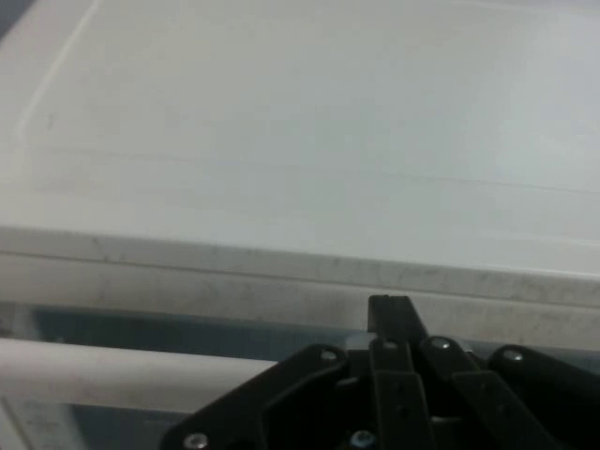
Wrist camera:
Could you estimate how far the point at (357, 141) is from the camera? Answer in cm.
25.9 centimeters
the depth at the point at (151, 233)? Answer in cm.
21.3 centimeters
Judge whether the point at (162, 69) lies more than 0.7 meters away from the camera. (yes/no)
no
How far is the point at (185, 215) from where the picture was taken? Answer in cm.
22.1 centimeters
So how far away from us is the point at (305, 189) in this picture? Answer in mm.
235 millimeters
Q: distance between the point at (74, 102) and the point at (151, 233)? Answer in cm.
9.6 centimeters
